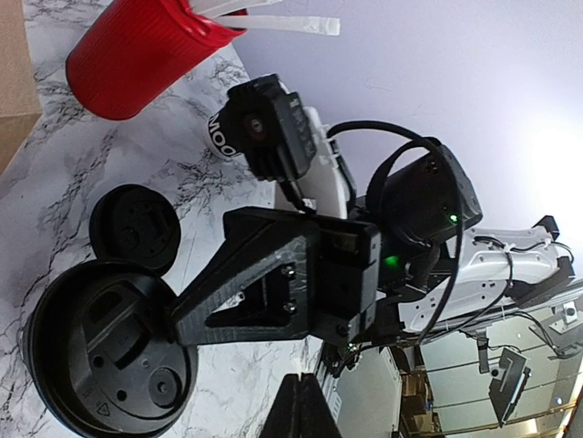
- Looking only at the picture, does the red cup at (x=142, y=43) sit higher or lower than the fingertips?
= higher
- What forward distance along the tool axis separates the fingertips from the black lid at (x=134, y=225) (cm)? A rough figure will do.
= 15
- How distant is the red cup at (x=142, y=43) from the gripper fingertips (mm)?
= 246
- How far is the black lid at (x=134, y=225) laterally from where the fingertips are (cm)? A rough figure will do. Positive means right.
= -14
